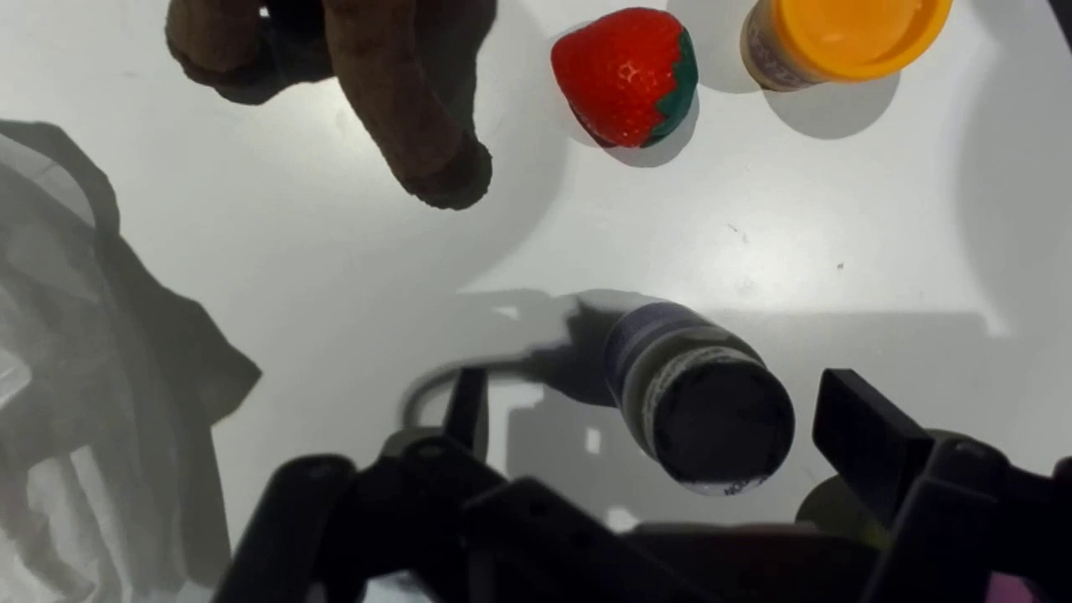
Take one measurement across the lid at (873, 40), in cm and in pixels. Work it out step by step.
Physical size ≈ 4.4 cm
Edges: (781, 40), (933, 40)
Apparent size = 933 − 781 = 152 px
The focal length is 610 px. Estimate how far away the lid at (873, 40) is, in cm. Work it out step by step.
Distance = focal length × physical size ÷ apparent size = 610 × 4.4 ÷ 152 = 17.7 cm
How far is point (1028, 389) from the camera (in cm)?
25.4
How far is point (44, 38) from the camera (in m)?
0.229
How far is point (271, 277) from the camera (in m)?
0.244
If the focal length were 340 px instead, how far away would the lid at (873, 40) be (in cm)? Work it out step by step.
Distance = focal length × physical size ÷ apparent size = 340 × 4.4 ÷ 152 = 9.8 cm
